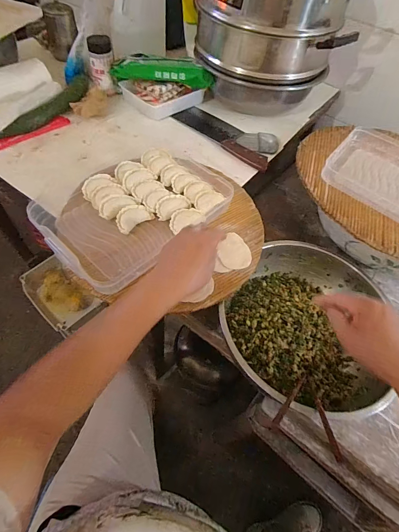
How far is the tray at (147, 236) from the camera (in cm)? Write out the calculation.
Edges: (64, 265), (202, 165)
Actual size ≈ 30.7 cm
Size in pixels = sqrt((202 - 64)^2 + (265 - 165)^2) = 170 px
Focal length ≈ 300 px
Distance = focal length * actual size / size in pixels = 300 * 30.7 / 170 = 54.2 cm
